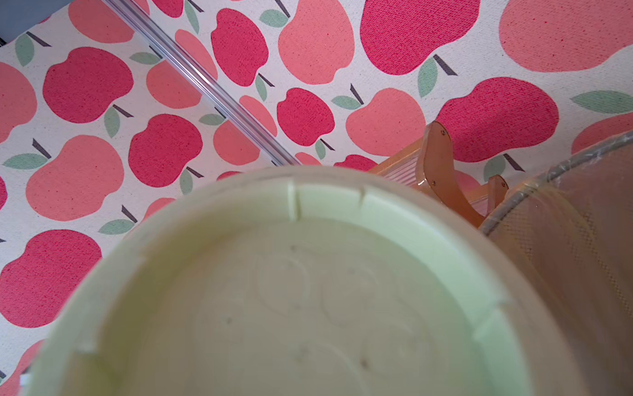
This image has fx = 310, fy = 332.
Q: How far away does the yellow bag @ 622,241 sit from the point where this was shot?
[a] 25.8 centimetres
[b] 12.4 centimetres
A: [a]
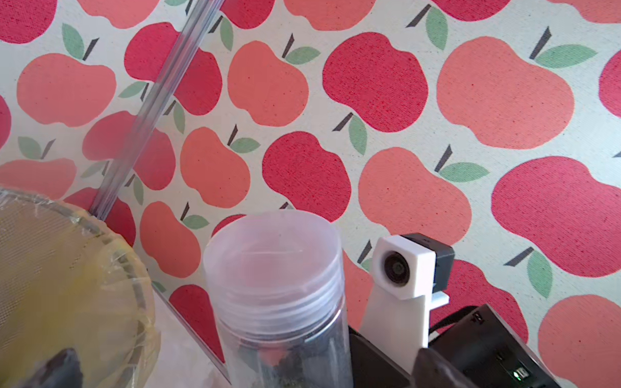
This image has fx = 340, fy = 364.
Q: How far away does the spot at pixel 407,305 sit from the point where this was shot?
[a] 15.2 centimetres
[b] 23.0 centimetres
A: [b]
